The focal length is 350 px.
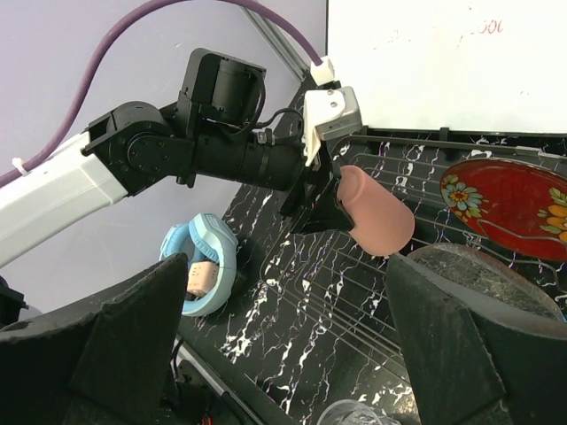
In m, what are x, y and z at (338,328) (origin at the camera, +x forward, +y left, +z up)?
(0.503, -0.075, -0.164)

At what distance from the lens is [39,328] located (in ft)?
0.234

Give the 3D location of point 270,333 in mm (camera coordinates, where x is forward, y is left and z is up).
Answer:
(572, 27, -193)

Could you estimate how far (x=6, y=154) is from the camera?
1.919ft

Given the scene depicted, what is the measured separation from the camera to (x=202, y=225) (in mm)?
673

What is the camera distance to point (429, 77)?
0.524m

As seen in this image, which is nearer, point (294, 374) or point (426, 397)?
point (426, 397)

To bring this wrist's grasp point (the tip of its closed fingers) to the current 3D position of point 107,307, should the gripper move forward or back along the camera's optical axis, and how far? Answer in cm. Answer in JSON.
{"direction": "back", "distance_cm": 6.1}

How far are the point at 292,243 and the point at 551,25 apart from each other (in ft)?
1.546

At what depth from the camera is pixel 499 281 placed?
0.288 m

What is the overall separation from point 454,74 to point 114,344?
21.79 inches

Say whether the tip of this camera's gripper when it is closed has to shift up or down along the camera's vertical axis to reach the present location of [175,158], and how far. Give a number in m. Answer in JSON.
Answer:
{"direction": "up", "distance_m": 0.073}

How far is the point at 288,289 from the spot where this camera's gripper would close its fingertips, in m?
0.457

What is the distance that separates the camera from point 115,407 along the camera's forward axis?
0.288 ft

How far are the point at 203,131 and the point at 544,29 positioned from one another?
424mm

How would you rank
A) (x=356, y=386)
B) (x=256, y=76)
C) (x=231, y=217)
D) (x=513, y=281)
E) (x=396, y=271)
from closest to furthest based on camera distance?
(x=396, y=271), (x=513, y=281), (x=256, y=76), (x=356, y=386), (x=231, y=217)

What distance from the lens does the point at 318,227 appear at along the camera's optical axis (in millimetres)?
410

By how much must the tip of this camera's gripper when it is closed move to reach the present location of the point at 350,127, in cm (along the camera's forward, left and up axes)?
(17.3, -6.1, 10.1)

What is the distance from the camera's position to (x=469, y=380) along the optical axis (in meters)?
0.079

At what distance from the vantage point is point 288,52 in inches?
35.12

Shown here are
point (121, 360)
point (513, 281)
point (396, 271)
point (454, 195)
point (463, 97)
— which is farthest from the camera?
point (463, 97)

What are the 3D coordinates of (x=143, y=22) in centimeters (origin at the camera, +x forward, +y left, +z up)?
(67.8, 28.4, 38.3)

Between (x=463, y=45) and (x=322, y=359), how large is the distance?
19.16 inches

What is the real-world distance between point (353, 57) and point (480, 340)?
62.9 cm

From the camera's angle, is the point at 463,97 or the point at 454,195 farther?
the point at 463,97

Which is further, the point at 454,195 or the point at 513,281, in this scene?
the point at 454,195

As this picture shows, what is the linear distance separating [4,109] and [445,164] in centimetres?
71.8
